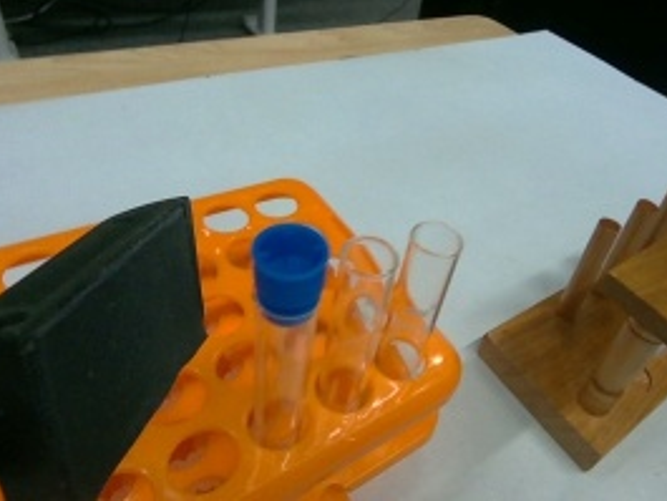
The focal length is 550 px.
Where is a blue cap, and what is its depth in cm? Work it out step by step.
Location: (293, 253)
Edge pixels: (290, 225), (290, 323)
Size in the image = 323 − 225 = 98 px
Actual size ≈ 2.2 cm
Depth = focal length × actual size / size in the image = 550 × 2.2 / 98 = 12.3 cm
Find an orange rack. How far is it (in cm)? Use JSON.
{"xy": [195, 456], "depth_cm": 15.2}
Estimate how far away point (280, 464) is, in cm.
15.1
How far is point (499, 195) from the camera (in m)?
0.360
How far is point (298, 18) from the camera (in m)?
2.090
